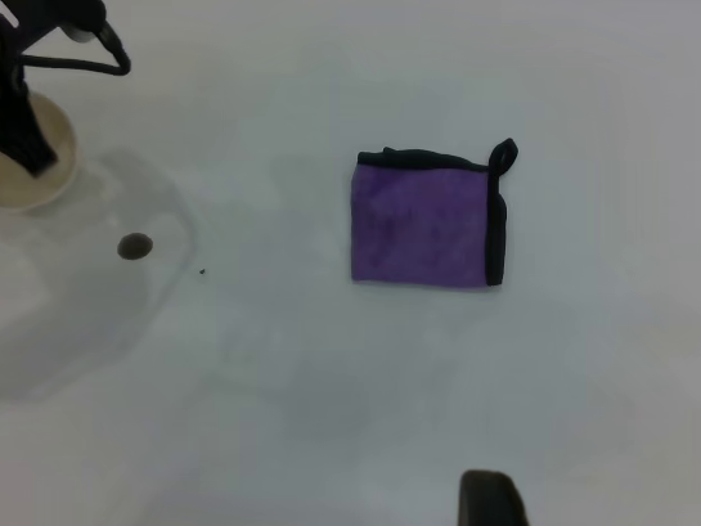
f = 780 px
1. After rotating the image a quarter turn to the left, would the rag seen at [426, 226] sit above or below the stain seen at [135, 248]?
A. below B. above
B. above
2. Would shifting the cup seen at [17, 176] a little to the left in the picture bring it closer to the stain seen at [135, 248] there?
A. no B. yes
A. no
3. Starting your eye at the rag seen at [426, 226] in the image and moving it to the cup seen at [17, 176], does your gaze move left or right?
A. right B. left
B. left
